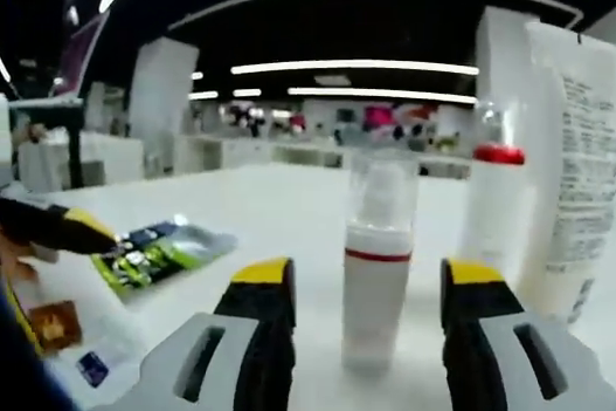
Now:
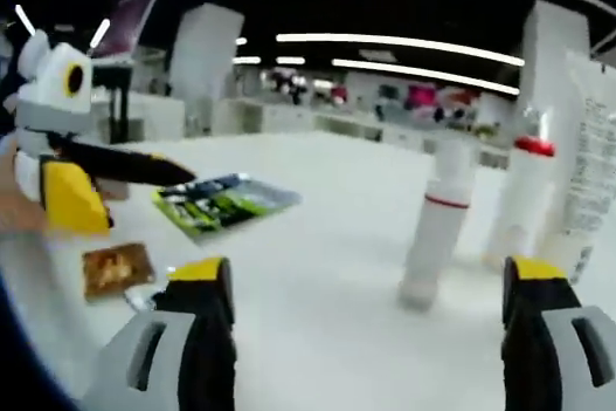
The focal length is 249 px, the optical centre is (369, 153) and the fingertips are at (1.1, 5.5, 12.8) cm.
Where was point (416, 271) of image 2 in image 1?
[358, 328]
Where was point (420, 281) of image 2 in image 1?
[365, 341]
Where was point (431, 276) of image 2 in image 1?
[380, 335]
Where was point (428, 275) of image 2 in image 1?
[375, 335]
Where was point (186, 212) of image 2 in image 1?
[116, 267]
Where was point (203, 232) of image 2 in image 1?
[131, 289]
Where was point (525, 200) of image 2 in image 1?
[496, 219]
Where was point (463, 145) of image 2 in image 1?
[398, 169]
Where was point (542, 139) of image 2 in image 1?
[507, 145]
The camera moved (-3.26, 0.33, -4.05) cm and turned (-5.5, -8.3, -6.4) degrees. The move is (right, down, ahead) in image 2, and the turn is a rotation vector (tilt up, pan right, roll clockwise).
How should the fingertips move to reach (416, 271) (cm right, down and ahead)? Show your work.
In image 1: (358, 328)
Lens distortion: too large to triangulate
Estimated depth ~ 13.7 cm
Right of the camera ~ 2.8 cm
Down from the camera ~ 7.1 cm
Offset = (right, down, depth) - fingertips = (2.8, 7.1, 13.7) - (1.1, 5.5, 12.8) = (1.7, 1.6, 0.9) cm
Between the fingers? maybe
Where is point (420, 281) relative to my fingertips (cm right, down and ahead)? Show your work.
In image 1: (365, 341)
Lens distortion: too large to triangulate
Estimated depth ~ 13.9 cm
Right of the camera ~ 3.2 cm
Down from the camera ~ 8.0 cm
Offset = (right, down, depth) - fingertips = (3.2, 8.0, 13.9) - (1.1, 5.5, 12.8) = (2.1, 2.5, 1.1) cm
Between the fingers? no
